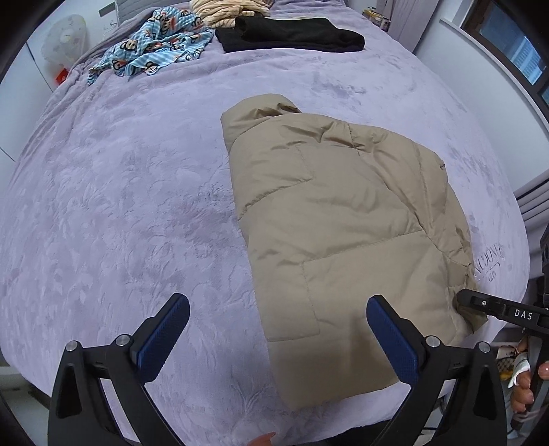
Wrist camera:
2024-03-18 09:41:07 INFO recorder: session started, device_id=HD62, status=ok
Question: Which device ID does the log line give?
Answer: The log line gives the device ID as HD62.

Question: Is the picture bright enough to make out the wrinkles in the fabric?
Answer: Yes, the scene is brightly and evenly lit, and the fabric wrinkles are clear.

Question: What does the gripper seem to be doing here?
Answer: It seems to be handling or folding a piece of beige clothing laid out on a bed.

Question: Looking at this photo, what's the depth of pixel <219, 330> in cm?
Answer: 23.2 cm

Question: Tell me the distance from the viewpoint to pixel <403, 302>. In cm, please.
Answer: 14.7 cm

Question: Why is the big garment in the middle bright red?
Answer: The big garment in the middle isn't red; it is beige.

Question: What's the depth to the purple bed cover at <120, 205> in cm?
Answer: 27.9 cm

